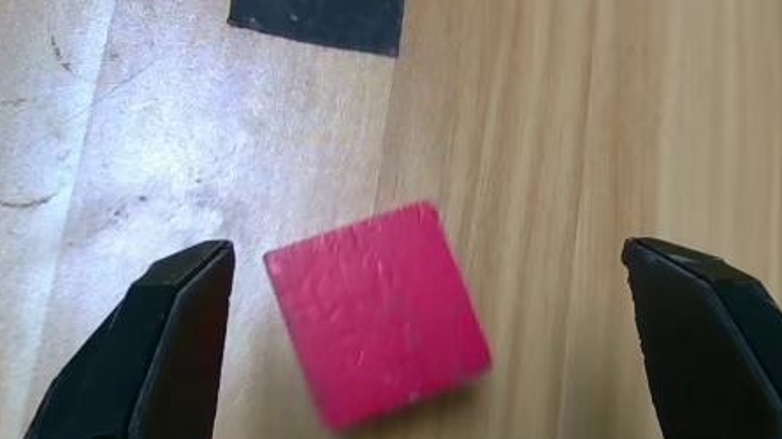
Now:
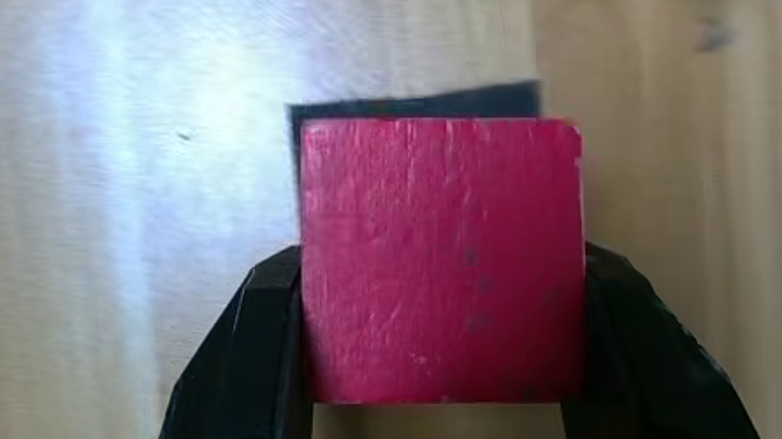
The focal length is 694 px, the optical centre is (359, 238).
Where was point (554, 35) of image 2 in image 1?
out of view
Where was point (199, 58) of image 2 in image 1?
out of view
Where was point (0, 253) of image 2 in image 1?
out of view
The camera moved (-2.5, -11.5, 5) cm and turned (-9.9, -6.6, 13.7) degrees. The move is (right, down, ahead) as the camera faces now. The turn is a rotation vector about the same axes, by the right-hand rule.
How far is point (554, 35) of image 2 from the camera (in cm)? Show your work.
In image 1: out of view, so can't triangulate
Estimated depth ≈ 13.9 cm
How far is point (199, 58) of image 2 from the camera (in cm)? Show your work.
In image 1: out of view, so can't triangulate
Estimated depth ≈ 14.1 cm
